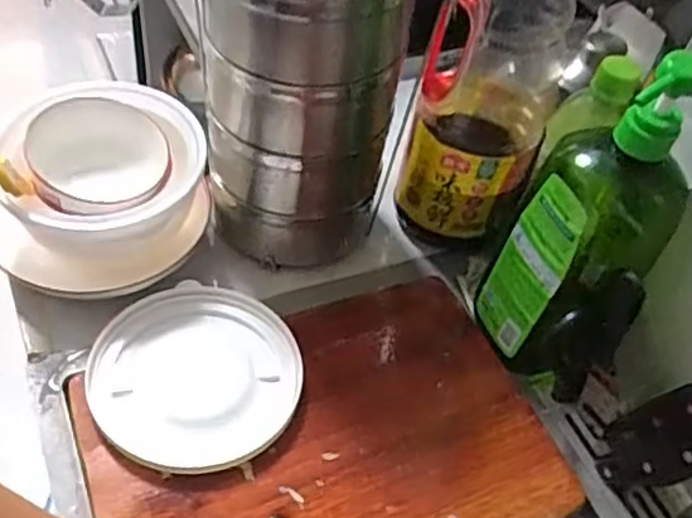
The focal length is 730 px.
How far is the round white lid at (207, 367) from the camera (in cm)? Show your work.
Endpoints: (84, 378), (303, 378)
Physical span ≈ 17.5 cm
Span in pixels = 303 - 84 = 219 px
Distance from the camera = focal length × physical span / span in pixels = 730 × 17.5 / 219 = 58.3 cm
